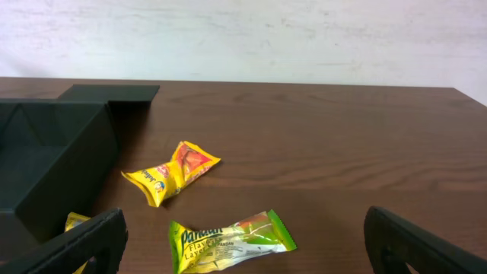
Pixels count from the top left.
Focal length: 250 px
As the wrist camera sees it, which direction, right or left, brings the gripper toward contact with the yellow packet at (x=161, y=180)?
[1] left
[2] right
1
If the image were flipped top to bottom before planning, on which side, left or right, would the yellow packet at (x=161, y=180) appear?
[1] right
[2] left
2
